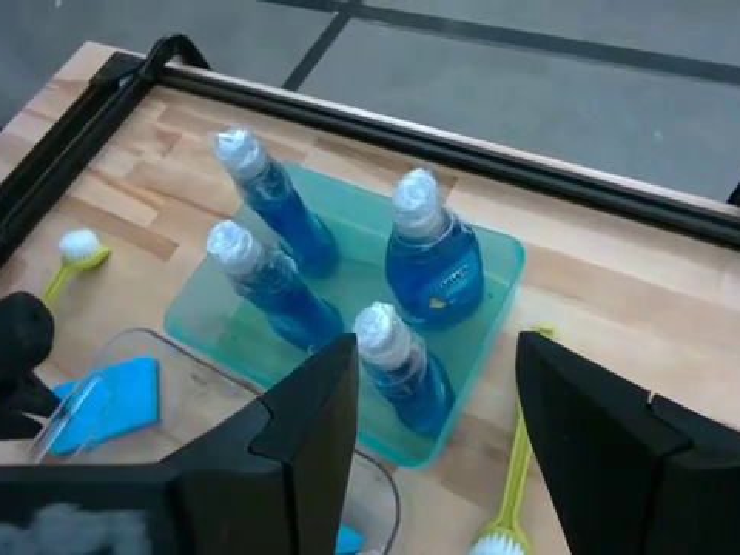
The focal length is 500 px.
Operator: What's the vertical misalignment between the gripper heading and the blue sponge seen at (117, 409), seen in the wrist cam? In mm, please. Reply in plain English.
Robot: Should be 216 mm down.
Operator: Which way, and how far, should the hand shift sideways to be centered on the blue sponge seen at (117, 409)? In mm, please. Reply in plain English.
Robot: Estimate: 268 mm to the left.
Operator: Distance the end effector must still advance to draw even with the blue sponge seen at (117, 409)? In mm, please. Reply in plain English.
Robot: About 281 mm.
